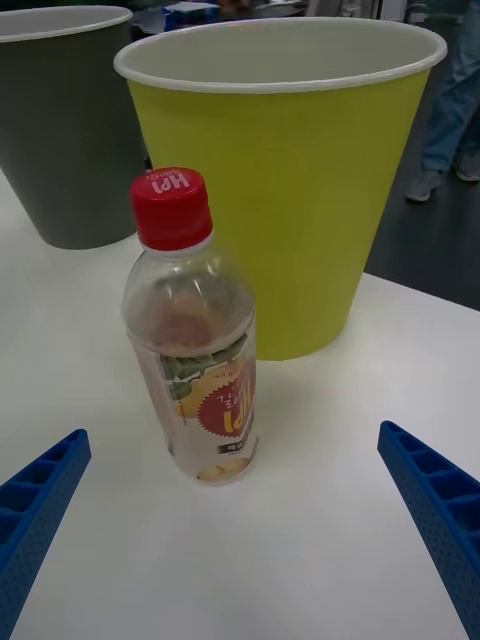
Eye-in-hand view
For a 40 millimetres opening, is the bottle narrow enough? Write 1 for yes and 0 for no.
0

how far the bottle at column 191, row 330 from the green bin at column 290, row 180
~110 millimetres

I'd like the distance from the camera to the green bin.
About 224 millimetres from the camera.

